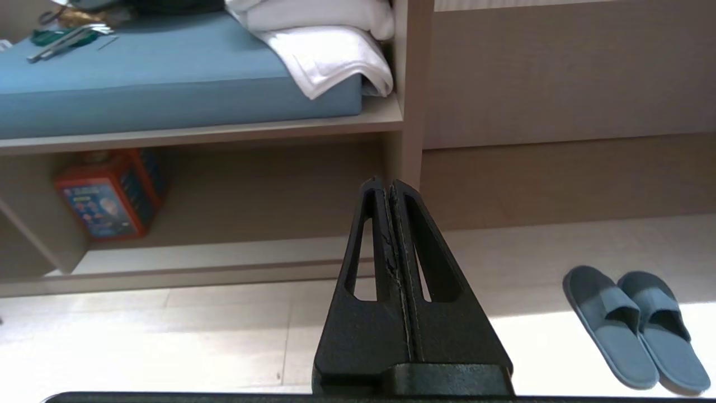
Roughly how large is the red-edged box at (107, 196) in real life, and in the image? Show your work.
Actual size: about 21.8 cm
Edge pixels: (83, 159), (134, 237)
Size in the image = sqrt((134 - 83)^2 + (237 - 159)^2) = 93 px
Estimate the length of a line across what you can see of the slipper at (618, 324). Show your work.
Actual size: about 10.9 cm
Edge pixels: (593, 340), (639, 311)
Size in the image = sqrt((639 - 593)^2 + (340 - 311)^2) = 54 px
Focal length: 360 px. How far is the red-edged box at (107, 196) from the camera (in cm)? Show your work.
Distance = focal length * actual size / size in the image = 360 * 21.8 / 93 = 84.4 cm
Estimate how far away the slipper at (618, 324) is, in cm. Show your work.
Distance = focal length * actual size / size in the image = 360 * 10.9 / 54 = 72.7 cm
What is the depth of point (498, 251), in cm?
93.2
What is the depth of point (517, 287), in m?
0.85
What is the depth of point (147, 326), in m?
0.82
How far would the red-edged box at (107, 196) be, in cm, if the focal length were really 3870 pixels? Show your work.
Distance = focal length * actual size / size in the image = 3870 * 21.8 / 93 = 907.2 cm
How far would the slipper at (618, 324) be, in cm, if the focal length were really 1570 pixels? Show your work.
Distance = focal length * actual size / size in the image = 1570 * 10.9 / 54 = 316.9 cm
